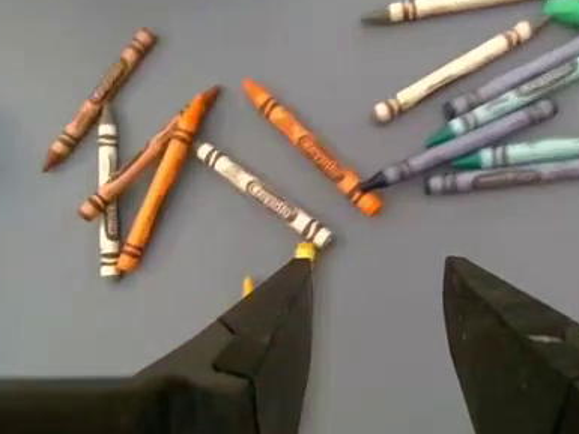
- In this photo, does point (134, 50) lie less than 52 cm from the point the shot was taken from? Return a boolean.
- true
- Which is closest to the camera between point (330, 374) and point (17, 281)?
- point (330, 374)
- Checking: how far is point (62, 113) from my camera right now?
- 27.3 cm
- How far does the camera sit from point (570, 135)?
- 19.7 cm
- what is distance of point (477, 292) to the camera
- 8.2 cm
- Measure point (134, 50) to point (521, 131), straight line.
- 19.5 cm
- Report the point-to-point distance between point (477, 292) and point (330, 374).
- 14.6 cm
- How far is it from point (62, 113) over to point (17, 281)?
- 9.2 cm
